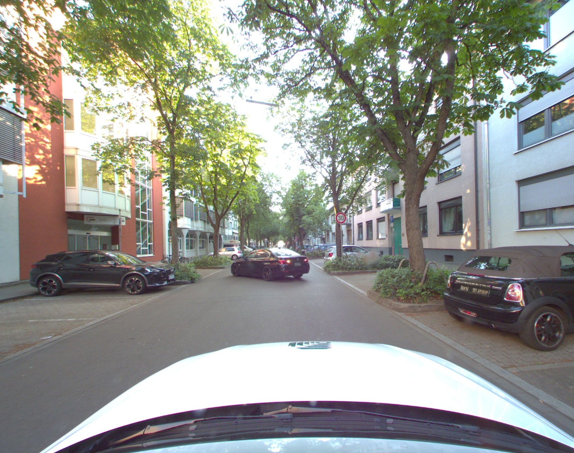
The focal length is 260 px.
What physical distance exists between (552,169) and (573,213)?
63.2 inches

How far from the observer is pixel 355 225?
3142 centimetres

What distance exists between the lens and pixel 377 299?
260 inches

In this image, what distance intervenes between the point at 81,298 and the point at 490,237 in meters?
15.6

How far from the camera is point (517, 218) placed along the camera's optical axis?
9.50m

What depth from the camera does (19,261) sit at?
11409mm

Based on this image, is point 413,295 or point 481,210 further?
point 481,210

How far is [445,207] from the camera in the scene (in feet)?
46.9

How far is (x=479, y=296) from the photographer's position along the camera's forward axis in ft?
12.8

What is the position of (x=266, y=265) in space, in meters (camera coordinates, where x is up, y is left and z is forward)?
(-1.71, 0.86, 11.36)

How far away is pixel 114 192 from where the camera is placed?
1592 cm

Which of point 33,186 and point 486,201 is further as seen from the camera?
point 33,186

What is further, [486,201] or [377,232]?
[377,232]

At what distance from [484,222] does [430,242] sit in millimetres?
4400

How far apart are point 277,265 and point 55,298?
738 centimetres

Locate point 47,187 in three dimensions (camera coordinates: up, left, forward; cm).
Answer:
(176, 1115, 1322)

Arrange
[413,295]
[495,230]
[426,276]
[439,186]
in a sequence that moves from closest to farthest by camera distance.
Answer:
[413,295] → [426,276] → [495,230] → [439,186]

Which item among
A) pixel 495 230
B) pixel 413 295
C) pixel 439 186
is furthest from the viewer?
pixel 439 186

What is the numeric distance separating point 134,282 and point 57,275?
2.48m

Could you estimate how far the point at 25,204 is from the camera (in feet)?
39.8

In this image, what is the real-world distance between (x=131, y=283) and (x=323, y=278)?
742 centimetres

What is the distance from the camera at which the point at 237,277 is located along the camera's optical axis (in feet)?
42.2

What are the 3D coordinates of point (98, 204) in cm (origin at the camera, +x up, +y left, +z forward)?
(114, 1010, 1494)
